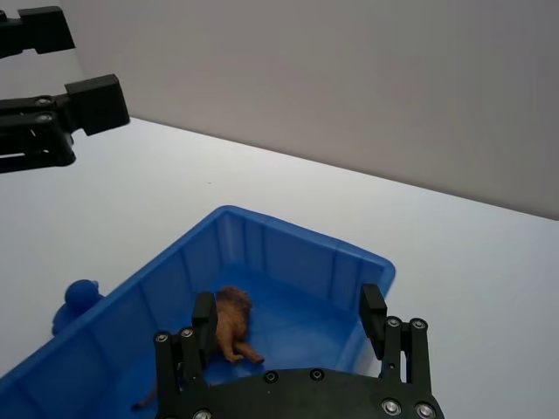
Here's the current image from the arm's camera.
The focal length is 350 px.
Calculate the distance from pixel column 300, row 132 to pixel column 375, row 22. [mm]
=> 195 millimetres.
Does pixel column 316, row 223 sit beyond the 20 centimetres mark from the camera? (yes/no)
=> Yes.
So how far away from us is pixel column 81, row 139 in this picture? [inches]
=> 25.5 inches.
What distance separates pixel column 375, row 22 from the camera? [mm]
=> 432 millimetres.
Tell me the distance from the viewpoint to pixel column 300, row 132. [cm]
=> 56.9 centimetres.
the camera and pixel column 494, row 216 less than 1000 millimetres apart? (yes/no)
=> Yes.
